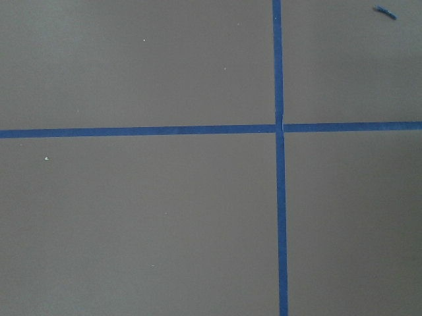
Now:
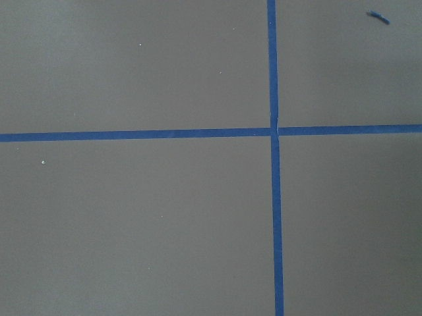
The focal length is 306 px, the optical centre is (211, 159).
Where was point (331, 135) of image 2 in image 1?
[336, 132]
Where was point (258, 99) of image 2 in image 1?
[263, 95]
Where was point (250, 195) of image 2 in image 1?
[254, 192]
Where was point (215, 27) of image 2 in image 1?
[219, 23]
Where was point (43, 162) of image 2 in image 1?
[46, 158]
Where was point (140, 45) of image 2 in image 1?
[143, 40]
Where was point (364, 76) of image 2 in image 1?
[370, 72]
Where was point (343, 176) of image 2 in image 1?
[349, 173]
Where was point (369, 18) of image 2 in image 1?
[376, 14]
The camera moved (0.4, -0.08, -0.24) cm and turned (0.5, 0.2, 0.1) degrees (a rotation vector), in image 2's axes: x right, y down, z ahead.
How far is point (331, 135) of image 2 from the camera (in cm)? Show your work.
Match in image 1: (336, 132)
Lens distortion: small
With the camera's turn undone = (336, 132) rotated by (-0.5, -0.2, -0.1) degrees = (335, 135)
Shift in x = 335 - 331 = 4 px, too small to triangulate
Depth ~ 36.3 cm
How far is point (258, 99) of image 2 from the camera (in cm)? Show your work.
Match in image 1: (263, 95)
Lens distortion: small
With the camera's turn undone = (263, 95) rotated by (-0.5, -0.2, -0.1) degrees = (262, 98)
Shift in x = 262 - 258 = 4 px, too small to triangulate
Depth ~ 36.7 cm
